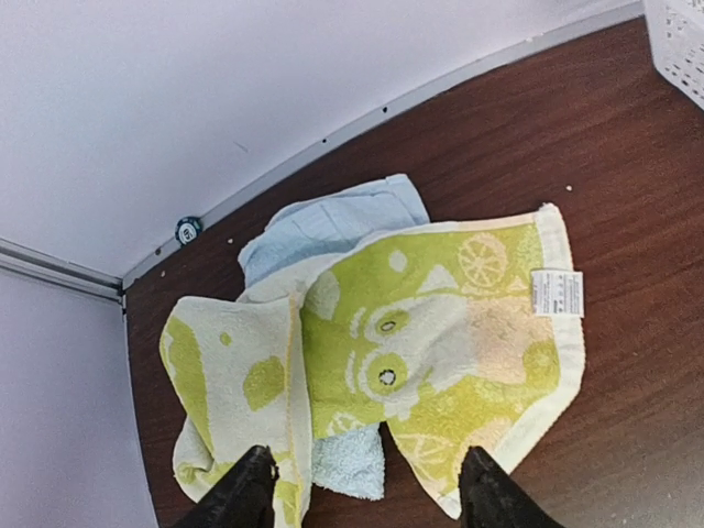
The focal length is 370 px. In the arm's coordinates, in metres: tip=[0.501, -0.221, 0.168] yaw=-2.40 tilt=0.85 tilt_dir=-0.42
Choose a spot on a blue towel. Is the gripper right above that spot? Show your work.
Blue towel: pixel (328, 224)
Going straight down, the gripper lands at: (454, 428)
Offset right in the image ≈ -0.069 m
Offset up in the image ≈ 0.130 m
Image right, in the arm's axes = (cos(yaw), sin(yaw)) = (cos(-2.40), sin(-2.40)) = (-0.737, -0.675)
Image up, in the arm's axes = (-sin(yaw), cos(yaw)) = (0.675, -0.737)
Move = offset right · image right + offset up · image up = -0.069 · (-0.737, -0.675) + 0.130 · (0.675, -0.737) = (0.139, -0.049) m
Goal = tip + move = (0.501, -0.221) + (0.139, -0.049) = (0.640, -0.270) m
Distance to move = √(0.139² + (-0.049)²) = 0.147 m
Lined up (within 0.02 m)? 0.147 ≥ 0.02, so no
